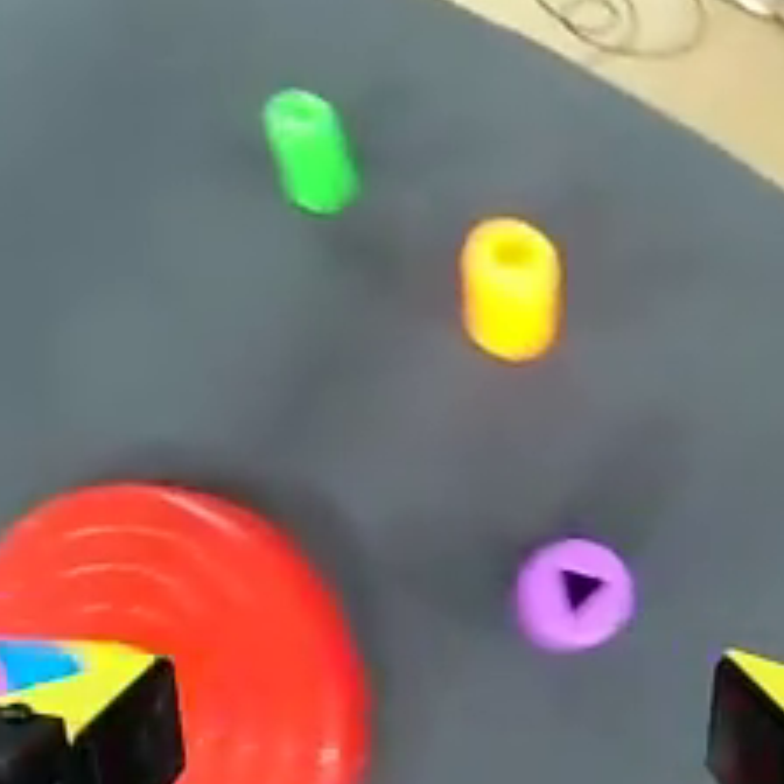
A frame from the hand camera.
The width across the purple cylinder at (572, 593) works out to 3.5 cm.
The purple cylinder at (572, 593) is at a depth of 21.5 cm.
